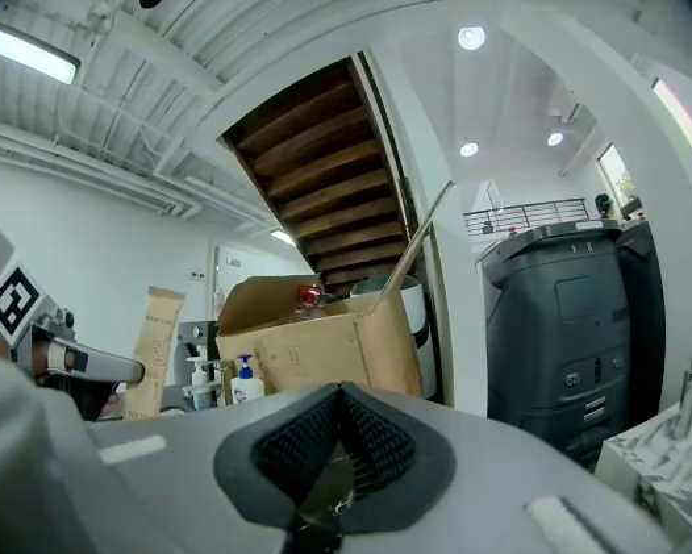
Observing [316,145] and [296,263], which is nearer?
[316,145]

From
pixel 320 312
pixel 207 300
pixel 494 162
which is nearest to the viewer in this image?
pixel 320 312

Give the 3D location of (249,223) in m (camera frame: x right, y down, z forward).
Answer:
(-1.473, -0.838, 2.831)

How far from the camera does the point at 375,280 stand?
4.334 ft

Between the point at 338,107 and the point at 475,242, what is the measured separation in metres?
5.274

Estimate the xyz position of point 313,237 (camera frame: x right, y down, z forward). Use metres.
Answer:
(-0.372, -0.460, 2.275)

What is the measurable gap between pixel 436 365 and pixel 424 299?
18.03 inches

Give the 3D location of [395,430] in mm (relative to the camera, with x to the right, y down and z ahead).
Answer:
(18, 54, 58)

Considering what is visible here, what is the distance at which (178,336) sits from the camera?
3.627ft

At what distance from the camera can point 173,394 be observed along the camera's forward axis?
23.05 inches

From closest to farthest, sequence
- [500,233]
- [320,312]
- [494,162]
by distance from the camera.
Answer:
1. [320,312]
2. [494,162]
3. [500,233]

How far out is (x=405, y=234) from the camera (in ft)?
6.525

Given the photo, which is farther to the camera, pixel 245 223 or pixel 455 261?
pixel 245 223

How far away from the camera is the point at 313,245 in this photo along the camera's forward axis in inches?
93.09

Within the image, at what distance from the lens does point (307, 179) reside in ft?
5.631

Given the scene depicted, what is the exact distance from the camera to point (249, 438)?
0.150 feet

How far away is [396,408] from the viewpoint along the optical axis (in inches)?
2.70

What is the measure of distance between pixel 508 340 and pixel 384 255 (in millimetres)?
1750

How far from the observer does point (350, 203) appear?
6.376 ft

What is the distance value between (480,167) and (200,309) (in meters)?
6.334

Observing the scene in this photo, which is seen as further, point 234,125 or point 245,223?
point 245,223

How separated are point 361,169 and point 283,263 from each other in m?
2.671

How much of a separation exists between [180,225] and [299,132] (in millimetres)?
1933
